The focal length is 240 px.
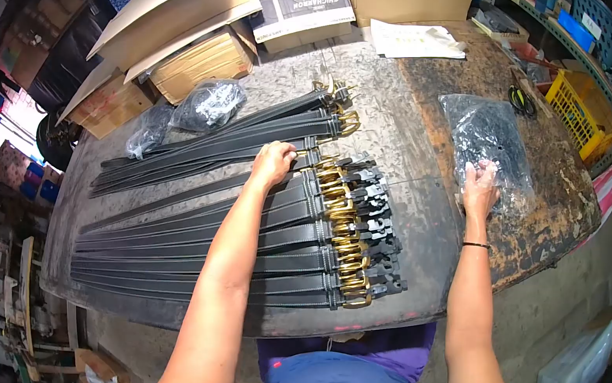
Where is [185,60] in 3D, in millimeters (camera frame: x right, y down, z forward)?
(-389, -427, 627)

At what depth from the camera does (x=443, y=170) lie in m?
0.48

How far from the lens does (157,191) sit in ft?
2.14

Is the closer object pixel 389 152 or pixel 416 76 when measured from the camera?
pixel 389 152

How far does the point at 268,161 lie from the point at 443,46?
2.396ft

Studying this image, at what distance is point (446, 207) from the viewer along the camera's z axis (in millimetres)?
445

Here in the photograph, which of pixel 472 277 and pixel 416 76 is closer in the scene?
pixel 472 277

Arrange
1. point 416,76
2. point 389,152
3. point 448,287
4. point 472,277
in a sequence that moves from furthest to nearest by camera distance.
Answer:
point 416,76 > point 389,152 > point 448,287 > point 472,277

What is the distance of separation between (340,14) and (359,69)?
0.19 meters

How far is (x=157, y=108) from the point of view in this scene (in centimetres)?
76.4

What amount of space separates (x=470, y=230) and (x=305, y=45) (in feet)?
2.68

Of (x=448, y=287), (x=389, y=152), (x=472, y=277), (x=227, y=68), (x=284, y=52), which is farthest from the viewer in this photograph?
(x=284, y=52)

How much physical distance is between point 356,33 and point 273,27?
347mm

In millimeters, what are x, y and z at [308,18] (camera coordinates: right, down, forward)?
(17, -537, 606)

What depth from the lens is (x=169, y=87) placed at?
0.70 meters

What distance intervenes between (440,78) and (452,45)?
0.20 meters

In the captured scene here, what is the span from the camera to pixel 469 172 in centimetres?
41.5

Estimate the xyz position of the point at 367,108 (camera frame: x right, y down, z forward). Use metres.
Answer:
(0.166, -0.222, 0.603)

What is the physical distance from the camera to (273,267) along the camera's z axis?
44.6 centimetres

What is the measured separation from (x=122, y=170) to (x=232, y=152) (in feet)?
1.69

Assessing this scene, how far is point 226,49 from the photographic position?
0.64m

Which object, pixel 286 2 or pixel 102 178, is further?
pixel 102 178

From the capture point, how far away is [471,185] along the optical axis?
1.270 ft
